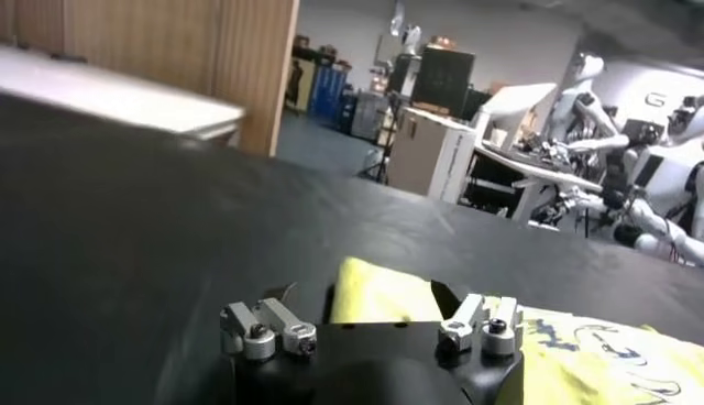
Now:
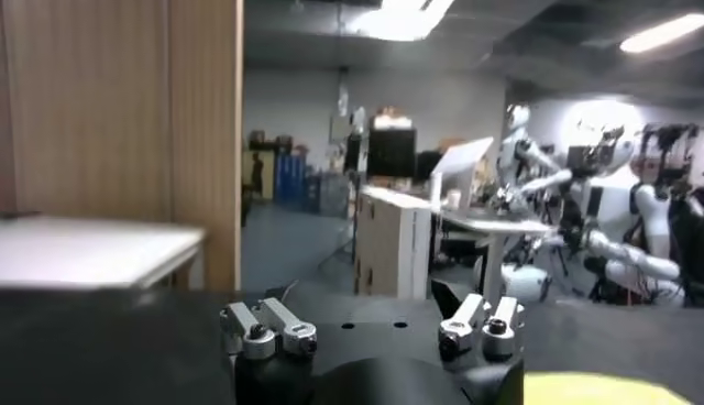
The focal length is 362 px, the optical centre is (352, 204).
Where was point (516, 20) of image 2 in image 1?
out of view
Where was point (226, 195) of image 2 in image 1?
[272, 75]
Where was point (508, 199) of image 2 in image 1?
[552, 153]
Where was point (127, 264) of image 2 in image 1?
[170, 117]
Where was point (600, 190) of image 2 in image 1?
[658, 160]
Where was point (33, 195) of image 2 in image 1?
[79, 42]
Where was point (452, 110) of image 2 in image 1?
[513, 52]
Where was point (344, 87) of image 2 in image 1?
[401, 5]
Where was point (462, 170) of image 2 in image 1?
[512, 112]
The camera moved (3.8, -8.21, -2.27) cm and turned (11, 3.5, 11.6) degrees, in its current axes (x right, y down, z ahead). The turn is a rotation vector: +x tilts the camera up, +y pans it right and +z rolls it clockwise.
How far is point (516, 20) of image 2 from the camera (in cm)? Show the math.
Same point in image 1: out of view, so can't triangulate
Depth by eye: about 523.9 cm
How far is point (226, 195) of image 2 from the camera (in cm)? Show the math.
Same point in image 1: (272, 75)
Lens distortion: small
Corrected for the turn = (272, 75) rotated by (-11, -3.5, -11.6) degrees = (236, 167)
Shift in y = 167 - 195 = -28 px
Pixels from centre = 167 - 204 = -37 px
Depth = (focal length * move down - pixels from centre * move ahead) / shift = (362 * (-8.21) - (-37) * (-2.27)) / (-28) = (-2972.02 - 83.99) / (-28) = -3056.01 / (-28) = 109.1 cm
